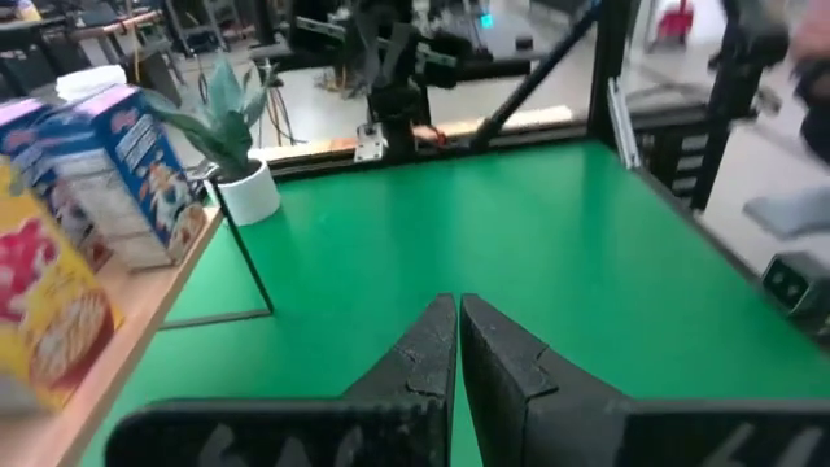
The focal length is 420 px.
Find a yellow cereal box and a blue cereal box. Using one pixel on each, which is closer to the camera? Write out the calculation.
Yellow cereal box: at (59, 315), depth ≈ 23.4 cm
Blue cereal box: at (101, 135), depth ≈ 26.8 cm
Comparison: 23.4 < 26.8
Closer to the camera: yellow cereal box
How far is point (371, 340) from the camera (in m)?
0.436
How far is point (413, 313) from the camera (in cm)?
46.3
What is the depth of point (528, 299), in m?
0.458
